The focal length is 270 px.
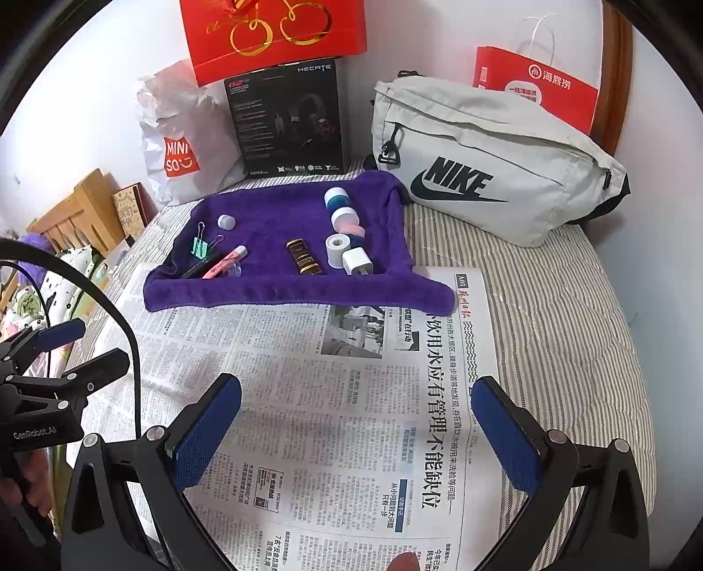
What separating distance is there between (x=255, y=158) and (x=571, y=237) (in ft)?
2.03

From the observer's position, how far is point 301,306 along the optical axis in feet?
0.98

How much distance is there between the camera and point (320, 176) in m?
0.49

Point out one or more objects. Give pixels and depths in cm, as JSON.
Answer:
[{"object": "newspaper", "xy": [351, 395], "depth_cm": 23.3}]

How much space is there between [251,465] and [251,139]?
0.53 meters

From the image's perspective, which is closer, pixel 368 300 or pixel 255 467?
pixel 255 467

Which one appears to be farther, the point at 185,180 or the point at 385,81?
the point at 185,180

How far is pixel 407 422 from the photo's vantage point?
21.2cm

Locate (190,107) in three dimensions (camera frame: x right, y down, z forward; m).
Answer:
(-0.292, -0.334, 0.315)

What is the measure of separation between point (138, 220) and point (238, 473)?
90.2cm

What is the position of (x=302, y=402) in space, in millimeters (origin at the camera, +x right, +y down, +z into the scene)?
(-49, 94, 229)

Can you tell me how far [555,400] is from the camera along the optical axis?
206mm

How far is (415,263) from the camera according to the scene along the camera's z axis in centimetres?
33.0

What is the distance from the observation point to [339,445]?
0.668 feet

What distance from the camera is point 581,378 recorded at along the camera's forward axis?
8.52 inches

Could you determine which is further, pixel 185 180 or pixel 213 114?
pixel 185 180

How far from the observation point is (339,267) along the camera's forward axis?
0.32 metres

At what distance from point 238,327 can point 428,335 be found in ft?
0.68
